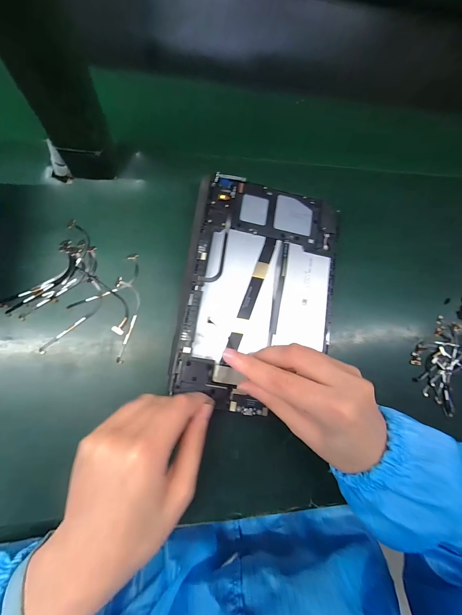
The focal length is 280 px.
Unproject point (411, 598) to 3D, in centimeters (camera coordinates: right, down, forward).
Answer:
(18.7, 30.2, 28.5)

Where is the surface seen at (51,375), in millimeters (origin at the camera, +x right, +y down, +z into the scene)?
(-172, 65, 264)

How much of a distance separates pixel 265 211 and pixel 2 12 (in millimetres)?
232

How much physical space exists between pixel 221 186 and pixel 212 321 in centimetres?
14.5

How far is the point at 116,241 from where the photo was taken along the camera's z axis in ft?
0.965

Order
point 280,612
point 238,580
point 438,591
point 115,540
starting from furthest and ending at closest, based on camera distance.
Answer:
point 438,591, point 238,580, point 280,612, point 115,540

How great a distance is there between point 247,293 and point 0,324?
24.0 cm

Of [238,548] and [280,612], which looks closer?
[280,612]

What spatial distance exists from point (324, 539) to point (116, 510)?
26.3 centimetres

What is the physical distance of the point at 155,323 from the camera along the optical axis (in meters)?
0.285

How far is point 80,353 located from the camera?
27.0 centimetres

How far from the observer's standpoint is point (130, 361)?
276mm

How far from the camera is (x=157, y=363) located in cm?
27.7

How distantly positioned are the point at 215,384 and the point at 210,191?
201 mm

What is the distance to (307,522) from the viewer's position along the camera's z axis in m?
0.328

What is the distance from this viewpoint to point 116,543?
14.7 centimetres

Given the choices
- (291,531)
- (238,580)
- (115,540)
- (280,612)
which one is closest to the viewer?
(115,540)

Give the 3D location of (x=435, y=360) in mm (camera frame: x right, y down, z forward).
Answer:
(247, 64, 331)

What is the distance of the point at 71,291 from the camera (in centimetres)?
27.9

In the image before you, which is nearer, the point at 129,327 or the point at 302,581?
the point at 302,581

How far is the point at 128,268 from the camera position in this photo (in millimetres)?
292

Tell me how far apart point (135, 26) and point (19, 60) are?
440 millimetres
